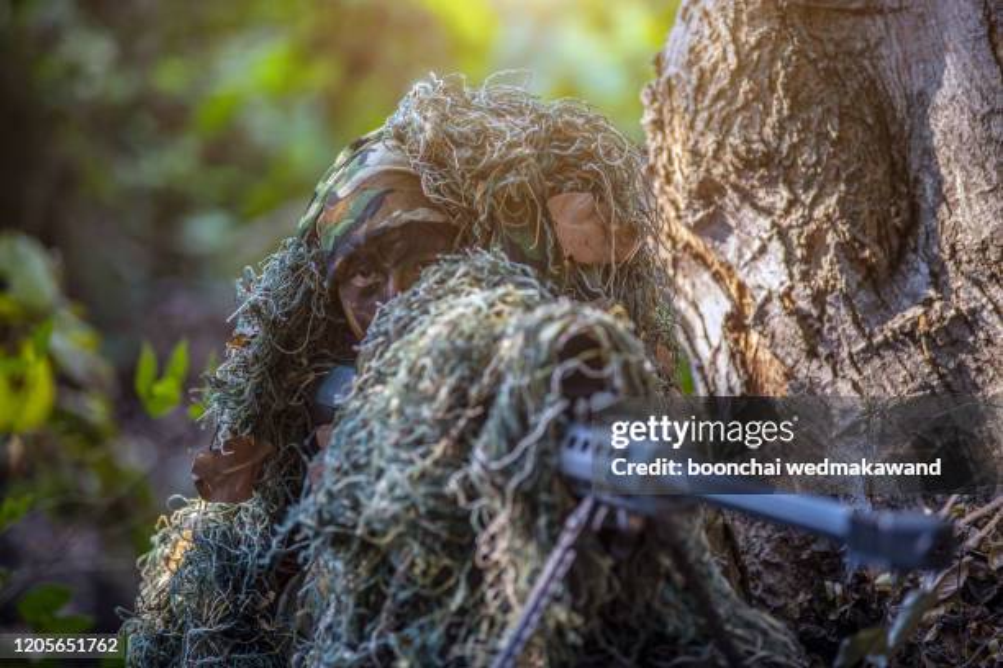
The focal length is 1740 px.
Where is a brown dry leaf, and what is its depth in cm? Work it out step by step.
Position in the image: (589, 231)
Edges: (548, 200), (628, 259)
Apparent size = sqrt((628 - 548)^2 + (259 - 200)^2) = 99 px
True size: about 11.2 cm
Depth = focal length * true size / apparent size = 1740 * 11.2 / 99 = 196.8 cm
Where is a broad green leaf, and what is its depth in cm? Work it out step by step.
Position in the image: (33, 392)
Edges: (27, 431), (33, 347)
Apparent size = sqrt((33 - 27)^2 + (431 - 347)^2) = 84 px
True size: about 15.0 cm
Depth = focal length * true size / apparent size = 1740 * 15.0 / 84 = 310.7 cm
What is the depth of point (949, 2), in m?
2.15
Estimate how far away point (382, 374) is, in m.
1.78
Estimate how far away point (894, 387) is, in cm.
212.0
